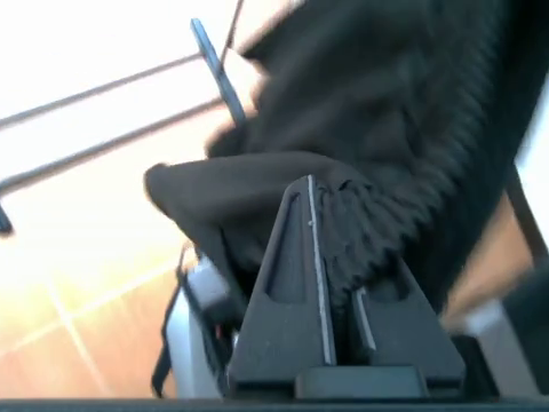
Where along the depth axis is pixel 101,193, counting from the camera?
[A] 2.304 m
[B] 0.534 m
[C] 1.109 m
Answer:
[C] 1.109 m
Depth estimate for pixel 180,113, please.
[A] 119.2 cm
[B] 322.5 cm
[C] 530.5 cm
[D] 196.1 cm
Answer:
[A] 119.2 cm
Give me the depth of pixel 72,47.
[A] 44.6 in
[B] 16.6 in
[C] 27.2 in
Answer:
[A] 44.6 in
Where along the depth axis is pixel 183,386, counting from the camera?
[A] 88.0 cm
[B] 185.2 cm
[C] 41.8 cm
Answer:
[A] 88.0 cm
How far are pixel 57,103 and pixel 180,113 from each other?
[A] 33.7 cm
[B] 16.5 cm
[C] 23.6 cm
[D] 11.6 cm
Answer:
[A] 33.7 cm
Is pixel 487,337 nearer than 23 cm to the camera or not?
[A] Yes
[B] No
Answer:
[B] No
